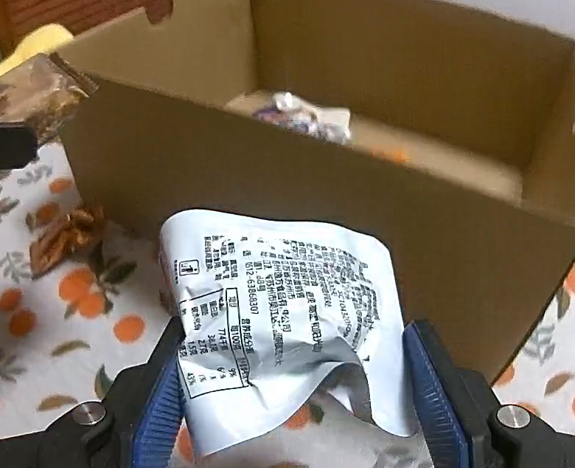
Question: Find the depth of the surface at (435, 374).
Answer: 3.5 inches

Question: Find the depth of the surface at (49, 122).
Answer: 6.5 inches

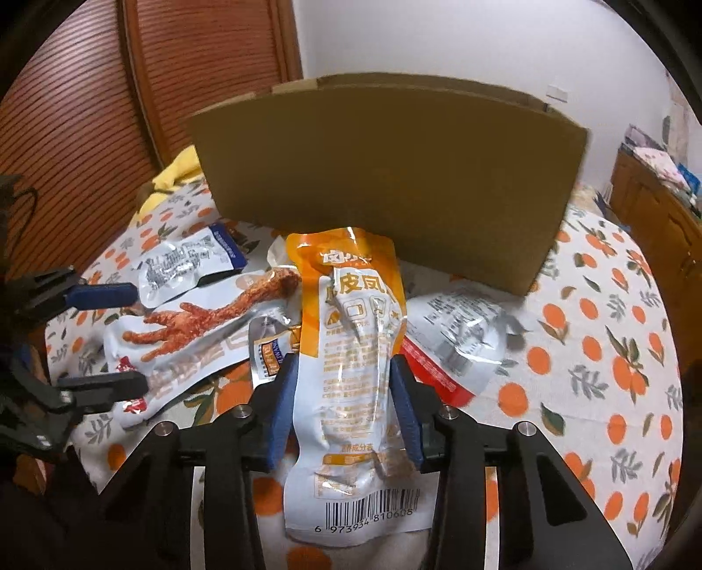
Question: Find the depth of the surface at (411, 167).
Answer: 5.4 inches

Question: Find the depth of the surface at (459, 192).
Answer: 5.2 inches

